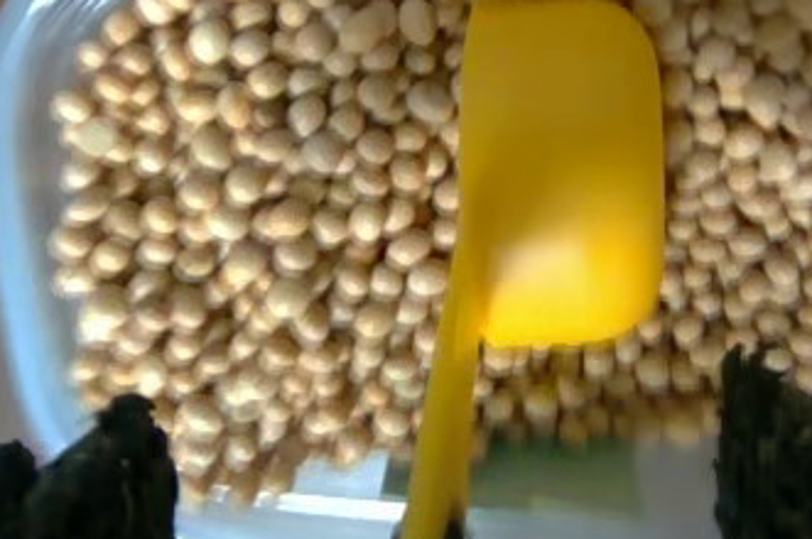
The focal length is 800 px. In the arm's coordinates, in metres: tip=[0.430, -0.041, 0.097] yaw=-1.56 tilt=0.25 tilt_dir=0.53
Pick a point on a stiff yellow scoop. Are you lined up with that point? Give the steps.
Stiff yellow scoop: at (558, 260)
Spot straight below the gripper: (451, 313)
Gap right in the picture ≈ 0.017 m
Gap up in the picture ≈ 0.016 m
Picture right, in the arm's axes = (cos(yaw), sin(yaw)) = (cos(-1.56), sin(-1.56)) = (0.011, -1.000)
Picture up, in the arm's axes = (-sin(yaw), cos(yaw)) = (1.000, 0.011)
Move = gap right × picture right + gap up × picture up = 0.017 × (0.011, -1.000) + 0.016 × (1.000, 0.011) = (0.016, -0.017) m
Goal = tip + move = (0.430, -0.041) + (0.016, -0.017) = (0.446, -0.058) m
Length of the move = √(0.016² + (-0.017)²) = 0.023 m
Lined up (within 0.02 m)? 0.023 ≥ 0.02, so no
